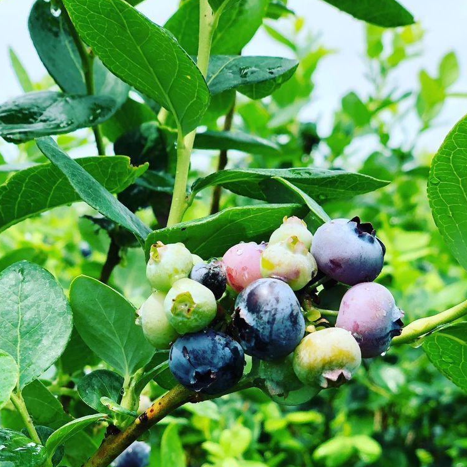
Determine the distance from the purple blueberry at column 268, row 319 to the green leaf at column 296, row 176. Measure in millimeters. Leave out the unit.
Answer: 41
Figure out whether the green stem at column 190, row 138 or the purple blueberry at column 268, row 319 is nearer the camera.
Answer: purple blueberry
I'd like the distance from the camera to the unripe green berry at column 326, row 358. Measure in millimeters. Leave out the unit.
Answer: 162
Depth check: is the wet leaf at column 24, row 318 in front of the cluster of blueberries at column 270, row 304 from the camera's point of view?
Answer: no
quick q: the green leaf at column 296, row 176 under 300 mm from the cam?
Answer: yes
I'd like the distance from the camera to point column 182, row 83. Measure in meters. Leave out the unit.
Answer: 0.197
